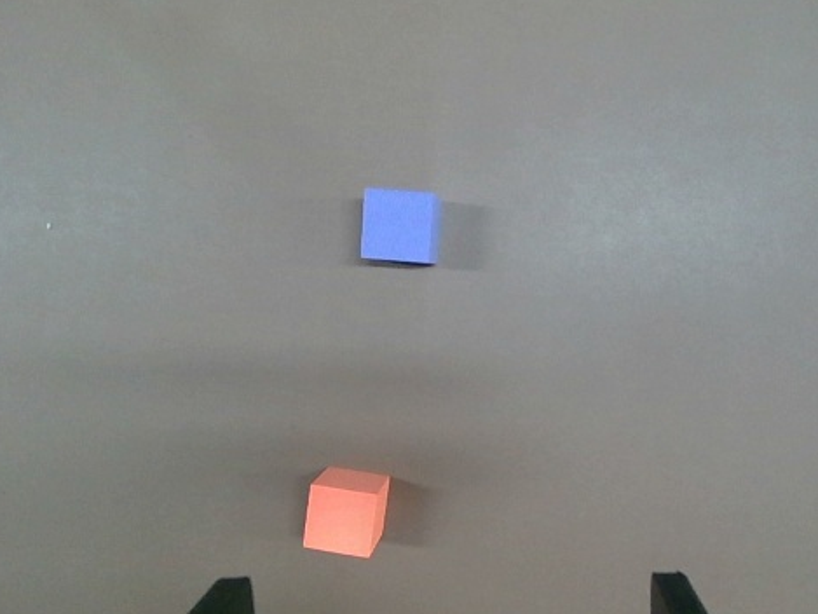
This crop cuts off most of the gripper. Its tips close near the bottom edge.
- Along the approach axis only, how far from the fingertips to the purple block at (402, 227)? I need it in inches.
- 17.0 in.
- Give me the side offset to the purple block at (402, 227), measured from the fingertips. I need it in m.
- 0.067 m left.
